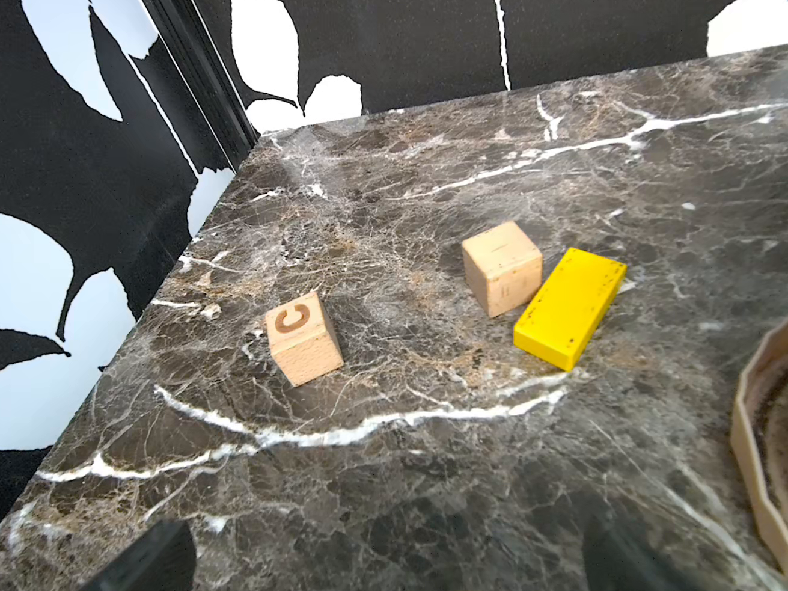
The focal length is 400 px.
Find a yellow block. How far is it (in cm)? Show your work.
Pixel: (562, 317)
Edges: (538, 356), (597, 255)
Apparent span = sqrt((597 - 538)**2 + (356 - 255)**2) = 117 px
True span ~ 5.8 cm
Distance from the camera = focal length * true span / apparent span = 400 * 5.8 / 117 = 19.8 cm
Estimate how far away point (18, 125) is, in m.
0.270
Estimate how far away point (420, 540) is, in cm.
15.6
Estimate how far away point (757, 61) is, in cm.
29.9
